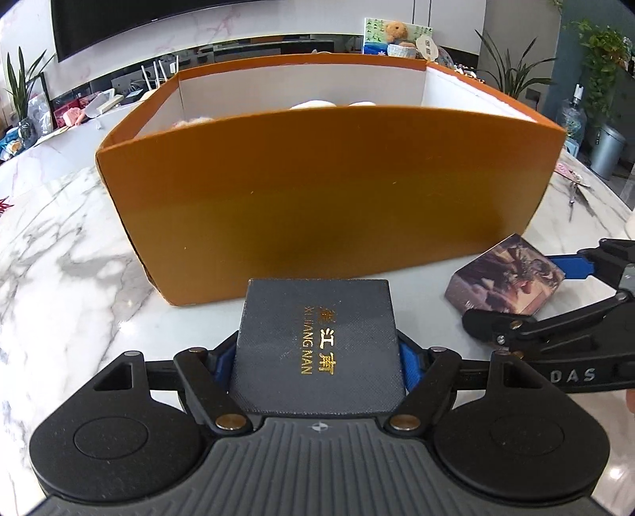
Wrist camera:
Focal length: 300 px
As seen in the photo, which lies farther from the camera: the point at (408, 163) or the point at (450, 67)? the point at (450, 67)
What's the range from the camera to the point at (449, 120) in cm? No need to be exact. approximately 12cm
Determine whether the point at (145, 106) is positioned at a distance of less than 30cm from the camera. yes
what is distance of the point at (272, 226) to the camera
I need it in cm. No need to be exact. approximately 15cm
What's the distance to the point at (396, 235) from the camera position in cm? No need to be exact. approximately 18cm
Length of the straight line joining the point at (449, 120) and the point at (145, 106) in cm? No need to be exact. approximately 19cm
